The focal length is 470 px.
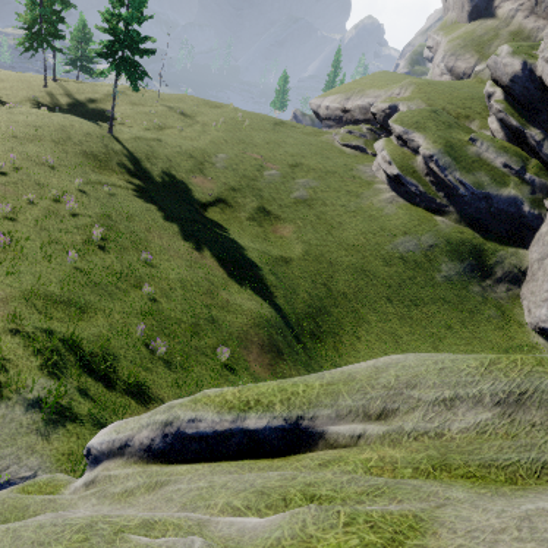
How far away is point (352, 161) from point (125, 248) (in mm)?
27941

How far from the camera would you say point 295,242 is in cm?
3356

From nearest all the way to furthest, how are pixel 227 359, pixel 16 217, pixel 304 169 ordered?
pixel 227 359
pixel 16 217
pixel 304 169

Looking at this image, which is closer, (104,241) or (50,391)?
(50,391)

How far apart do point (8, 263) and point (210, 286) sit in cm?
1016

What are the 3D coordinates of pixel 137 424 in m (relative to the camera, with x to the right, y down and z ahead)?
(-1.57, 1.66, 5.49)

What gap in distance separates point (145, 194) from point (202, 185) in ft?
17.5

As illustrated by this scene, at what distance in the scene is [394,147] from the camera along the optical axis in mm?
41096

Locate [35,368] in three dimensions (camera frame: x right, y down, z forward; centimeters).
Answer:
(-640, 246, 1259)

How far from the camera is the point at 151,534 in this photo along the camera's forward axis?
3487 mm

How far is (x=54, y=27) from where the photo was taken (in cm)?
4322

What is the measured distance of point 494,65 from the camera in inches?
1520

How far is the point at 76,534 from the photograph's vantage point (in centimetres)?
353

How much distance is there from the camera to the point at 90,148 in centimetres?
3291

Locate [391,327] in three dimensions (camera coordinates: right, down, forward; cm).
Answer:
(708, 303, 2993)

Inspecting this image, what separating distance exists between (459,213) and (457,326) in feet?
34.5

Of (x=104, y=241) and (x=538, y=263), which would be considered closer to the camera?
(x=104, y=241)

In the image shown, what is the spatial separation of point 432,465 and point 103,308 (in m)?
16.4

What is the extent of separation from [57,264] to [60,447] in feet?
33.9

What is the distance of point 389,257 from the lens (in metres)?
34.0

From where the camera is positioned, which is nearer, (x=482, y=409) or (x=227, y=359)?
(x=482, y=409)

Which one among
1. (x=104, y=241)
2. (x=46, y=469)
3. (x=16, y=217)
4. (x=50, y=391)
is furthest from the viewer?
(x=104, y=241)

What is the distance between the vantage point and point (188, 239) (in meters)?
28.2
